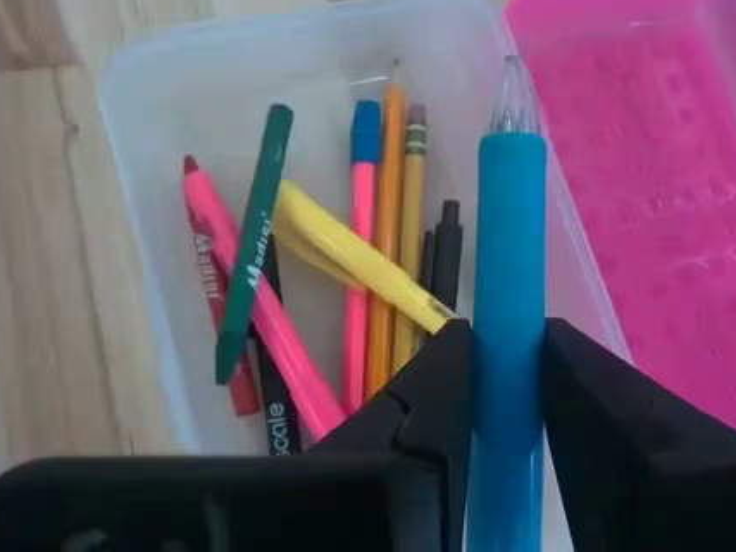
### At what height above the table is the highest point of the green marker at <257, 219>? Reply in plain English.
Its top is 2.8 cm up.

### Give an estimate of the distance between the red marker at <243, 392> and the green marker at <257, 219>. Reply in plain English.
I get 5.5 cm.

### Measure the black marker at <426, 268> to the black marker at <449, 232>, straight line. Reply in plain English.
I'd say 1.5 cm.

